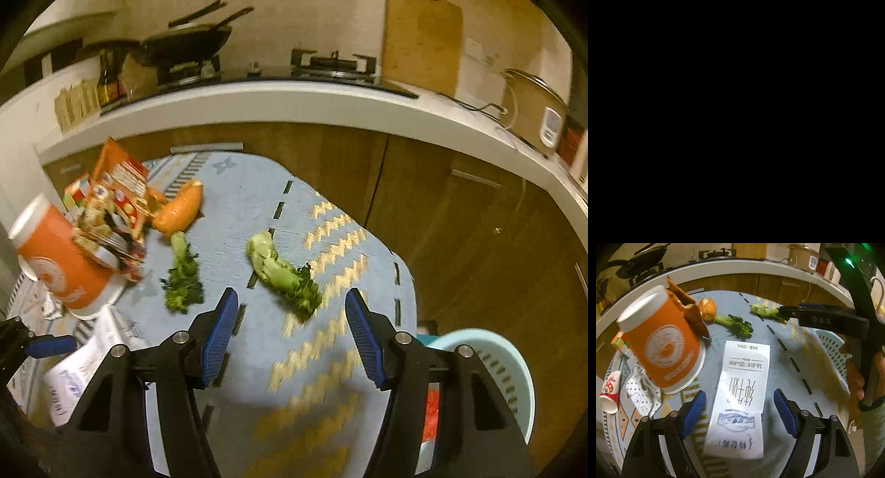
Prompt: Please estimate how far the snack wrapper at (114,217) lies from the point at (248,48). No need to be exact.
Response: 84 cm.

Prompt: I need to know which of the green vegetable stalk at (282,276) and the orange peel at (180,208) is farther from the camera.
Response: The orange peel.

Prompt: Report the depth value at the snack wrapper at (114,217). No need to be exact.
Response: 15 cm.

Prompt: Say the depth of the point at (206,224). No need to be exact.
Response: 23 cm.

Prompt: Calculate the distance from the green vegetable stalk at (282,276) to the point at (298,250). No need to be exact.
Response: 5 cm.

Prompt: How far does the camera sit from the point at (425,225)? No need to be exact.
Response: 43 cm.

